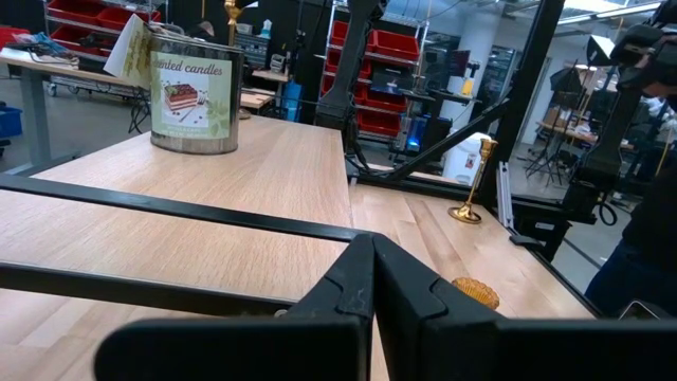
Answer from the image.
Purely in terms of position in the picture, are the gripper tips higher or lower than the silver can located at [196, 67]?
lower
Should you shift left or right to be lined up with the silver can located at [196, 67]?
left
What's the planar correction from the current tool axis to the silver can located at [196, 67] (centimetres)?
12.7 to the left; 5.8 up
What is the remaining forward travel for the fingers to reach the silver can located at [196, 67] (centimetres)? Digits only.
19.3
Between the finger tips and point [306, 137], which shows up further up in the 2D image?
point [306, 137]
